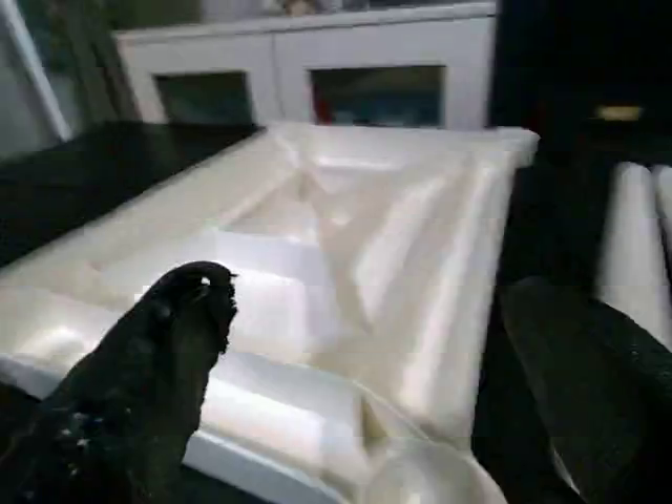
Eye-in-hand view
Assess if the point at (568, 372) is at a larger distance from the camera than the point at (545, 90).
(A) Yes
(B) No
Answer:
B
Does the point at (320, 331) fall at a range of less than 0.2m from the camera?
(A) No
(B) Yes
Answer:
A
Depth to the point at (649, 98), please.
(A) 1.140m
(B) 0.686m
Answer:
B
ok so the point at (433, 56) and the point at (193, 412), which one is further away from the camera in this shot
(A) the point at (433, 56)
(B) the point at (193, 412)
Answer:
A
